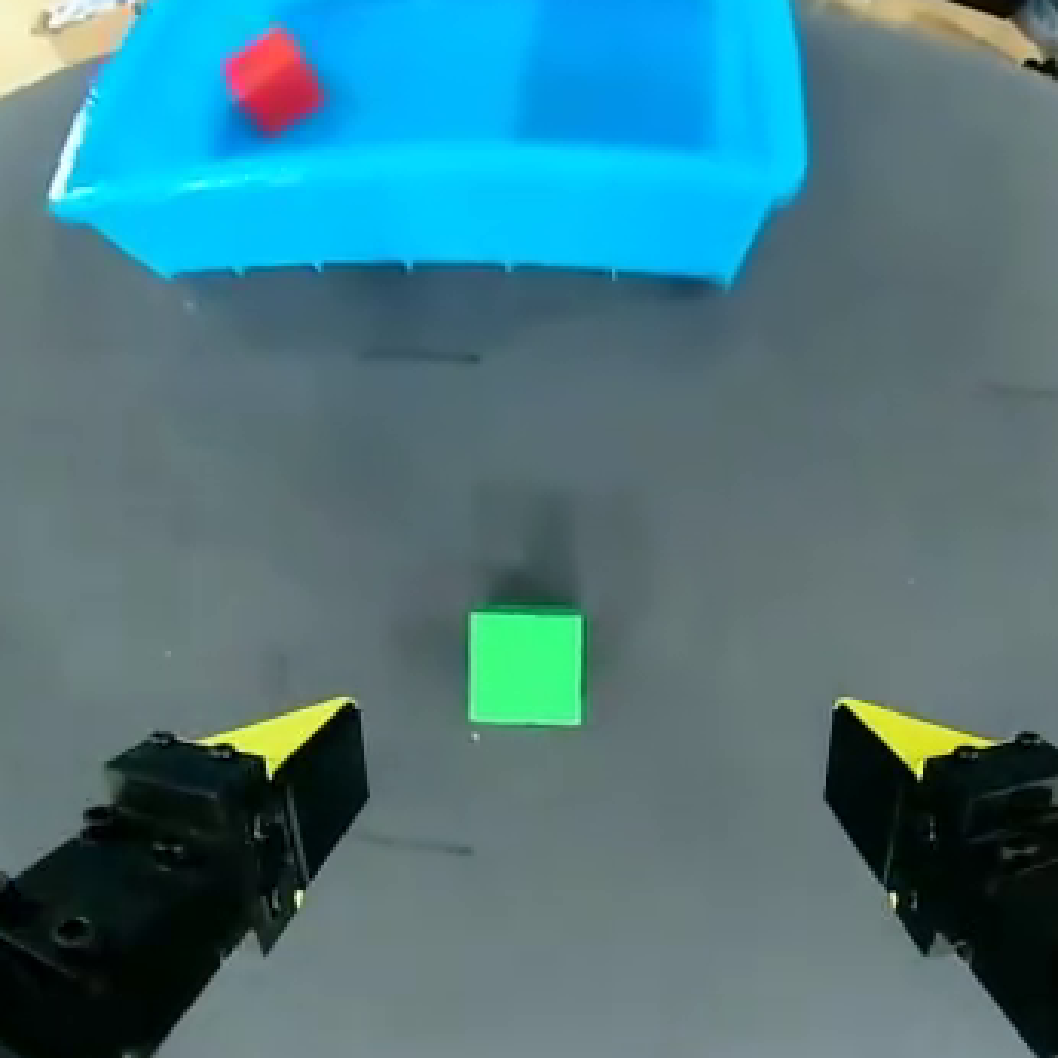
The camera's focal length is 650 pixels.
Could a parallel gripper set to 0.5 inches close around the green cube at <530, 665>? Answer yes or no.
No
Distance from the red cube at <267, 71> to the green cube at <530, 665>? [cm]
22.3 centimeters
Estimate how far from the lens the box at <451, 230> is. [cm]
17.3 centimeters
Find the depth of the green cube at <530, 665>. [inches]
6.2 inches
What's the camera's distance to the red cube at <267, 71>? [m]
0.173 meters
